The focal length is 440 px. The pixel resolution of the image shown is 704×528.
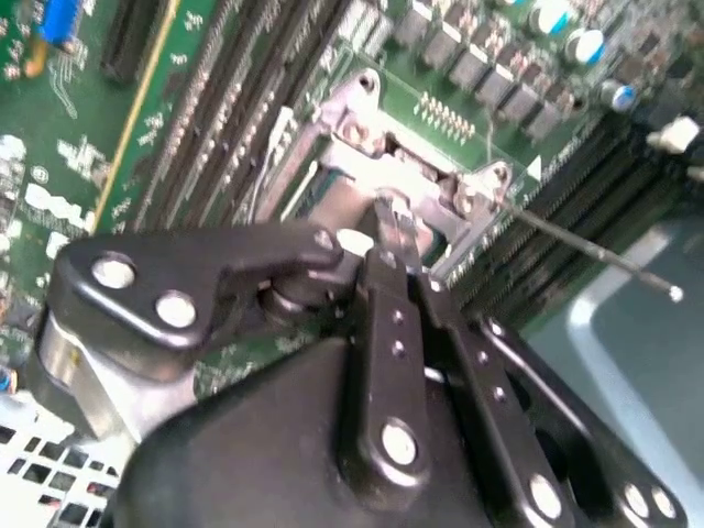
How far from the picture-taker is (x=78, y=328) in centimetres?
6.6

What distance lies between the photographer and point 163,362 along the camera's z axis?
6.6 cm

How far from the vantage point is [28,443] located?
0.236m

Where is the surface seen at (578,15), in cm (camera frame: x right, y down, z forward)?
(6.7, -7.2, 12.7)

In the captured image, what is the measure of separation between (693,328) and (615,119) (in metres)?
0.072

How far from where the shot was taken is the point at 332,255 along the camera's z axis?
109 millimetres

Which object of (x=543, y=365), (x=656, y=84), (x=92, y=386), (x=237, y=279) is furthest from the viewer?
(x=656, y=84)

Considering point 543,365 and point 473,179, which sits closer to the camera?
point 543,365

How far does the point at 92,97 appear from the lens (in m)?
0.141

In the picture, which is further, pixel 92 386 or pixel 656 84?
pixel 656 84

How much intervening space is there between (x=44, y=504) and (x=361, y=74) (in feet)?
0.847

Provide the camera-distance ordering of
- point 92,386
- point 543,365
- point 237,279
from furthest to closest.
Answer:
point 543,365
point 237,279
point 92,386

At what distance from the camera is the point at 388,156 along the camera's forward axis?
0.145 meters

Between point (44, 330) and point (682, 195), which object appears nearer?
point (44, 330)

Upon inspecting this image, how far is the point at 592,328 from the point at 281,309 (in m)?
0.131

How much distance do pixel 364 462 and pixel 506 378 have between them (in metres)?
0.047

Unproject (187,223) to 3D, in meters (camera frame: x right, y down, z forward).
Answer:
(-0.061, -0.014, 0.162)

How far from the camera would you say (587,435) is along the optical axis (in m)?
0.093

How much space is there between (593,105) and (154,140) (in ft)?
0.463

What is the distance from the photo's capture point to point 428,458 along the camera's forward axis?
0.062 m

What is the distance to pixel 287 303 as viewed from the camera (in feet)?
0.357

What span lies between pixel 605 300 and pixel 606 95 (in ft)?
0.265

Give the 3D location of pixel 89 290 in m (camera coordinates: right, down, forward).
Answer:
(-0.038, 0.004, 0.063)
